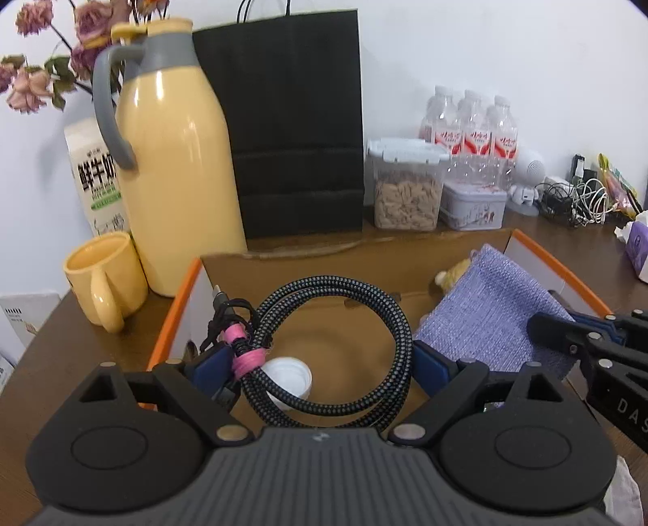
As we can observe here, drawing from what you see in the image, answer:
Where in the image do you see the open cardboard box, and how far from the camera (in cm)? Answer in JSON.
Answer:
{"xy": [292, 259], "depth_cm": 27.1}

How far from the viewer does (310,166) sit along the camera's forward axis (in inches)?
15.85

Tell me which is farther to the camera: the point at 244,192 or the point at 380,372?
the point at 244,192

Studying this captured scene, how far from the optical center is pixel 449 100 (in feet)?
1.413

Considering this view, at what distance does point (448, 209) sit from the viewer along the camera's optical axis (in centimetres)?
44.8

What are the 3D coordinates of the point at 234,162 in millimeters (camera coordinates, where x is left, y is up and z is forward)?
(124, 153, 397)

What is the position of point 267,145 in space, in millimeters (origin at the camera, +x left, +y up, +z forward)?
(76, 172, 388)

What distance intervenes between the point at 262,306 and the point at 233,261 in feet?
0.415

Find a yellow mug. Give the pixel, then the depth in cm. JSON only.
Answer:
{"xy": [105, 275], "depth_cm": 25.1}

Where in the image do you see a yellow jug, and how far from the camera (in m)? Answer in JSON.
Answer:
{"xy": [174, 170], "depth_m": 0.260}

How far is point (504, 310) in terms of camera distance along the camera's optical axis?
161mm

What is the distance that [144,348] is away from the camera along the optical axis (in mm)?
257

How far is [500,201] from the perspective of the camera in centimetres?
42.7

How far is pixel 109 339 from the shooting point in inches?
10.38

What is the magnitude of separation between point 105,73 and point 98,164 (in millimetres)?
196

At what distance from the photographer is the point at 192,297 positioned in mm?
224

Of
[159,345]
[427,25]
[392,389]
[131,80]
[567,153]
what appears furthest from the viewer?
[567,153]

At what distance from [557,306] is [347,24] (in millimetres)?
385

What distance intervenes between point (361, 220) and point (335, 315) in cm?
19.8

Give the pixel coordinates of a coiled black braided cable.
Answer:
[389, 320]

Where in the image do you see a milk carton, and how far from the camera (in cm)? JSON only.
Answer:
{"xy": [97, 178], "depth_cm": 32.0}

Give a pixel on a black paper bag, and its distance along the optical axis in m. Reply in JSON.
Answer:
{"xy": [296, 126], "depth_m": 0.374}

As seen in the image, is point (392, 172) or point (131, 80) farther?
point (392, 172)
